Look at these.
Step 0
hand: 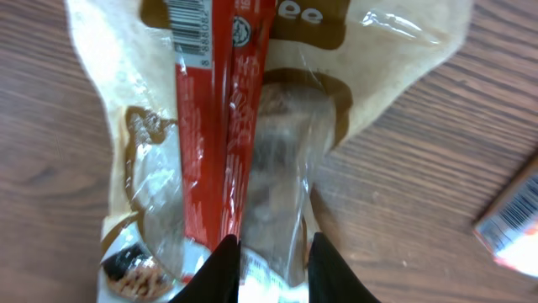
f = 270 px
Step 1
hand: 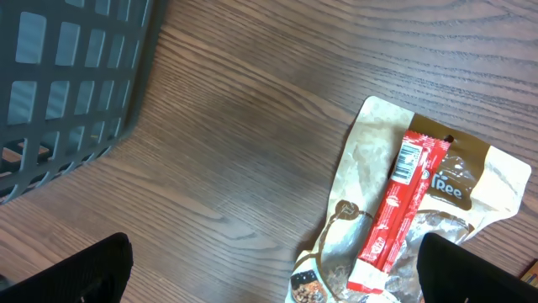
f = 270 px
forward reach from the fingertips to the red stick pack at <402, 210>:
0.114 m
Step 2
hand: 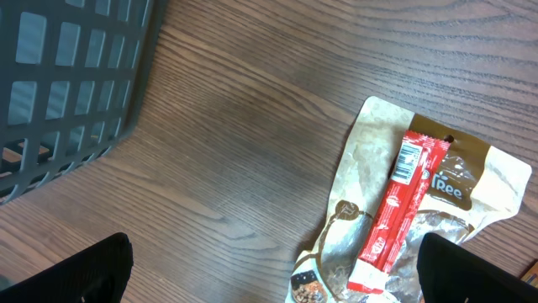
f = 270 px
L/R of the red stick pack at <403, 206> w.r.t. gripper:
Right
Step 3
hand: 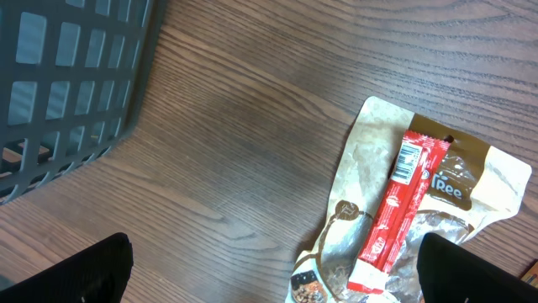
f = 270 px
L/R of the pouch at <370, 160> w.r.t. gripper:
Right
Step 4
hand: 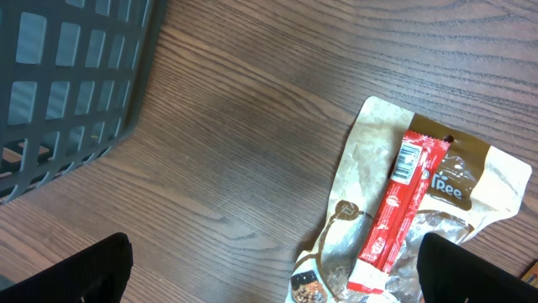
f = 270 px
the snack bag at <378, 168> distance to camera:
0.243 m
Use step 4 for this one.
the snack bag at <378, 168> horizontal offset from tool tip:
Right: 0.097 m
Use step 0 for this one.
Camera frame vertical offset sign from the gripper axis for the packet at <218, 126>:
Up
